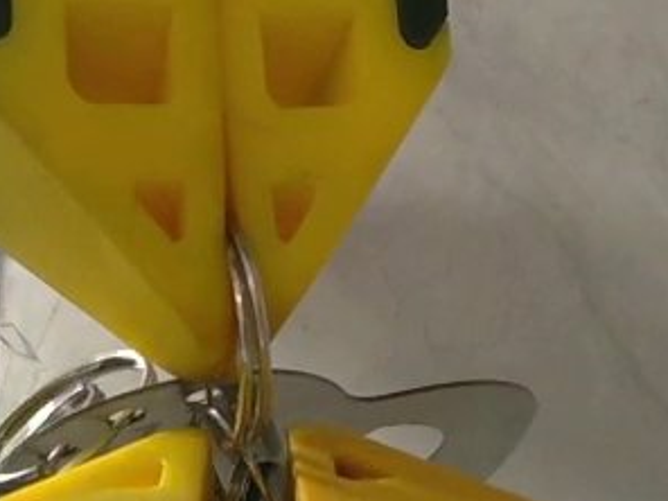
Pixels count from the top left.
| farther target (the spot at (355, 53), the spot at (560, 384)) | The spot at (560, 384) |
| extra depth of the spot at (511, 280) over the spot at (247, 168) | 18.8 inches |
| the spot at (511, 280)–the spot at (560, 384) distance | 2.6 inches |
